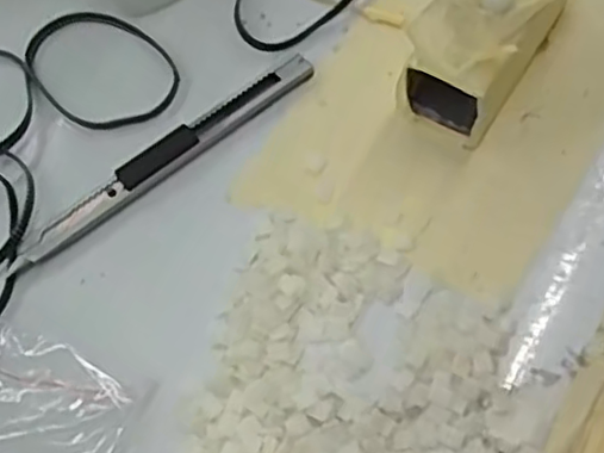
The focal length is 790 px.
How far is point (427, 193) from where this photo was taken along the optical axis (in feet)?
0.924

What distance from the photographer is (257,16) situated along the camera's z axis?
1.081ft

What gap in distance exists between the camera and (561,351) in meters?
0.251

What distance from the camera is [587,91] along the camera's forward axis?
295mm

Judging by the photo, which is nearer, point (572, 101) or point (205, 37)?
point (572, 101)

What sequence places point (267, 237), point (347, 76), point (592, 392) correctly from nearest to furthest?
point (592, 392)
point (267, 237)
point (347, 76)

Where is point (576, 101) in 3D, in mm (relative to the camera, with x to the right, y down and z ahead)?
(103, -47, 294)

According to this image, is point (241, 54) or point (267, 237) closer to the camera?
point (267, 237)

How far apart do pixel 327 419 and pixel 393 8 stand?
0.169 m

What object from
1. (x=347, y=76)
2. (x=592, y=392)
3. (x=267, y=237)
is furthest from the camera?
(x=347, y=76)

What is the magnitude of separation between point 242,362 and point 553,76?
160 millimetres

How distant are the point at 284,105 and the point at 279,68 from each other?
0.016m

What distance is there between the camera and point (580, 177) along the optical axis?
0.279 metres

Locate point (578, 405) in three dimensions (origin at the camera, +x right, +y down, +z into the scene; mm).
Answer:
(86, 56, 243)

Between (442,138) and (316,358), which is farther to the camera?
(442,138)

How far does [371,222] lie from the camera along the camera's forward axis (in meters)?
0.278

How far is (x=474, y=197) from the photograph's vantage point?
280 mm

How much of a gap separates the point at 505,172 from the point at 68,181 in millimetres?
161

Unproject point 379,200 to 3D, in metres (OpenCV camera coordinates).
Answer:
(0.028, -0.009, 0.282)

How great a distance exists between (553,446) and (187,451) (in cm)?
11.2

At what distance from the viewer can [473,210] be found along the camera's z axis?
10.91 inches

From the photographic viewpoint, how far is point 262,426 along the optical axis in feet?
0.811
